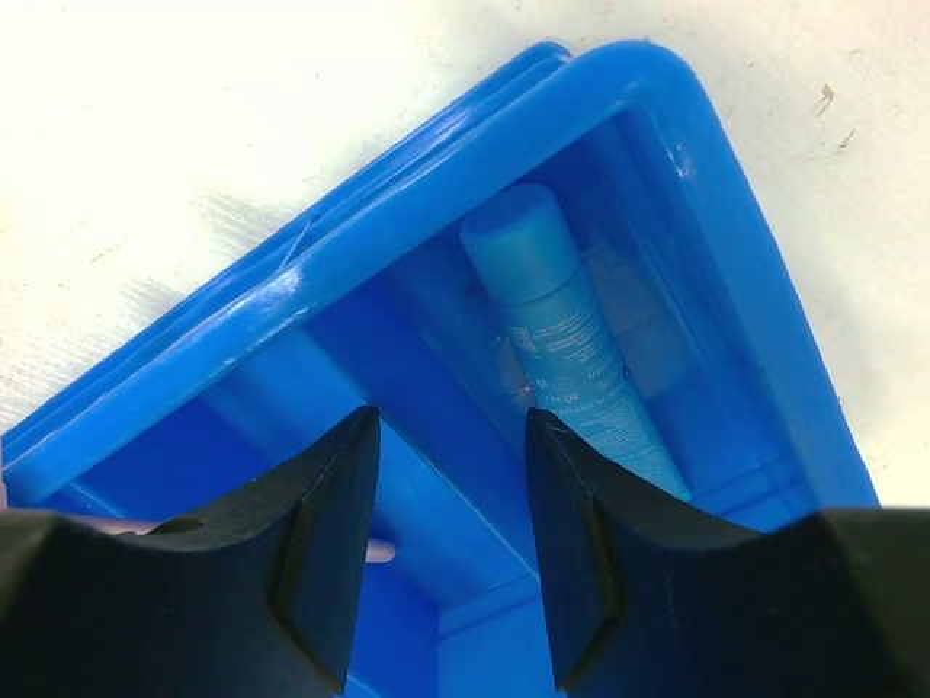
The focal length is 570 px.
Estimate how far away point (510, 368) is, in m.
0.208
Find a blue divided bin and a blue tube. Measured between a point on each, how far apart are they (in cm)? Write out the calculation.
Blue divided bin: at (359, 306), depth: about 17.2 cm
Blue tube: at (518, 243), depth: about 15.9 cm
Gap across the image: about 4.9 cm
Depth gap = 17.2 - 15.9 = 1.3 cm
Distance = sqrt(gap across the image^2 + depth gap^2) = sqrt(4.9^2 + 1.3^2) = 5.1 cm
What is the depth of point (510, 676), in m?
0.240
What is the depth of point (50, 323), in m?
0.199
